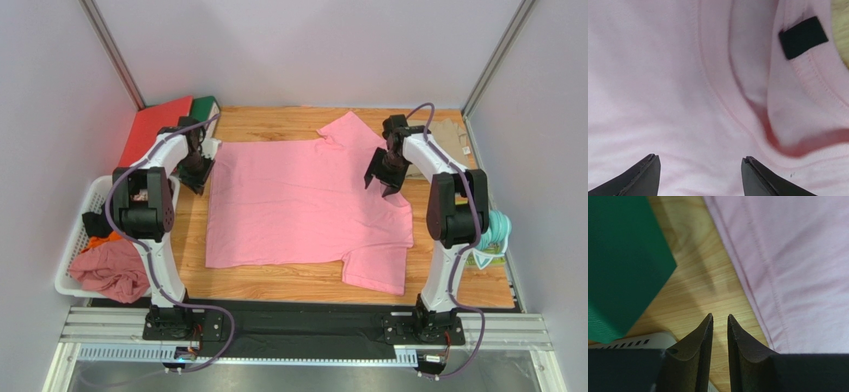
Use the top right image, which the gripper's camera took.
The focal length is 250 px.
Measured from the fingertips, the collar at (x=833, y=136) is 3.4 inches away.
